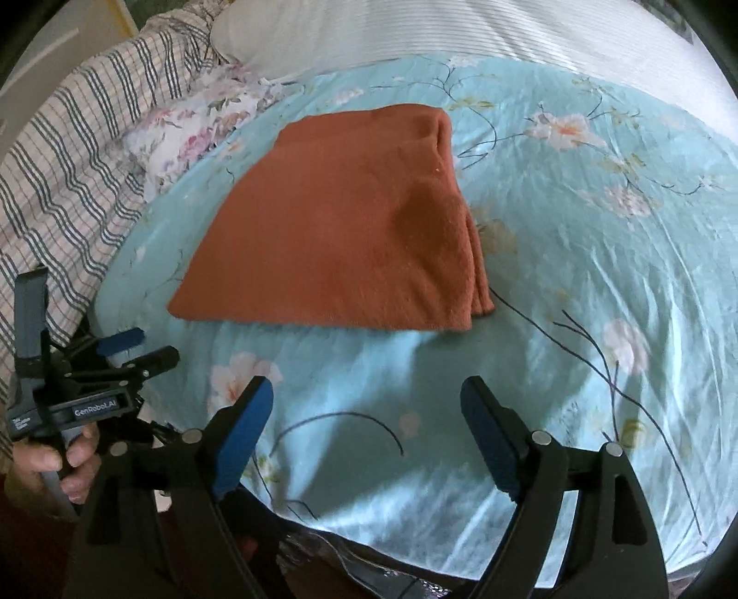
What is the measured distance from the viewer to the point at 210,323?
8.11 inches

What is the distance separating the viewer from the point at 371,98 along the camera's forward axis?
1.256 ft

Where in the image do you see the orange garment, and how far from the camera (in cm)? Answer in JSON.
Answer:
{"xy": [350, 221], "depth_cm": 18.3}

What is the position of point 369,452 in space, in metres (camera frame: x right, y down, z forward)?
(0.002, 0.077, 0.133)

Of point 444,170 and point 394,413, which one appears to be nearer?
point 394,413

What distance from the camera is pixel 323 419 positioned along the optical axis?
0.502ft

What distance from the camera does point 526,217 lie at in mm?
178

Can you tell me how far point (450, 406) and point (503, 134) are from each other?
31.3 centimetres

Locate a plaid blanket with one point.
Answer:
[69, 152]

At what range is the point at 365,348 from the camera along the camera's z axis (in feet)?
0.541

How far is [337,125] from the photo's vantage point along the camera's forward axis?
301mm

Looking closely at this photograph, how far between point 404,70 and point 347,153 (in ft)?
1.170

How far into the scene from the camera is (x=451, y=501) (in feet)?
0.318

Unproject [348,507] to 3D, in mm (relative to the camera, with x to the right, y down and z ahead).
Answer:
(-8, 103, 117)

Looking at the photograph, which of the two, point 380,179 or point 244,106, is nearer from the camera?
point 380,179

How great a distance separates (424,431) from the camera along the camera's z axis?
128 mm

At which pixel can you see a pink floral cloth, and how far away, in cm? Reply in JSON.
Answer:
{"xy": [199, 129], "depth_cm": 48.7}

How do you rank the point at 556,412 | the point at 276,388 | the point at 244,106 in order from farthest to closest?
the point at 244,106 > the point at 276,388 > the point at 556,412

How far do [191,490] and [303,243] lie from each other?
0.161m

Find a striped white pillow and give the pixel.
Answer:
(461, 32)

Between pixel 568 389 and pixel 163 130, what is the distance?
791mm
